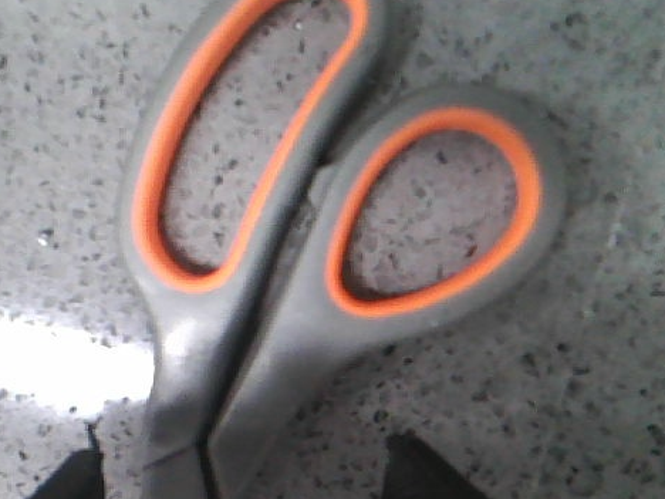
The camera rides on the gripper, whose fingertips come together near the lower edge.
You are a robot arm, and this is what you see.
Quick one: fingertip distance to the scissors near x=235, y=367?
2.5 cm
